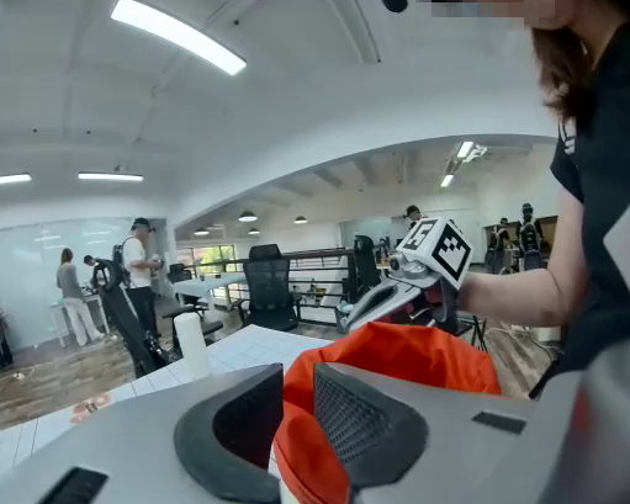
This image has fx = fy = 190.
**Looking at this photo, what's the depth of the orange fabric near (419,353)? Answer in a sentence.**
The camera's distance to the orange fabric near (419,353) comes out to 163 mm.

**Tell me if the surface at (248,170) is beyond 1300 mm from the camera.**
yes

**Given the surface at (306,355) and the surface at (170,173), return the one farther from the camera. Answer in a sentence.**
Between the surface at (306,355) and the surface at (170,173), the greater distance from the camera belongs to the surface at (170,173).

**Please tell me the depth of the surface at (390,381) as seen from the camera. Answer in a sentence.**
The picture puts the surface at (390,381) at a depth of 74 mm.

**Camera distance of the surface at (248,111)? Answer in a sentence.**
The depth of the surface at (248,111) is 2782 mm.

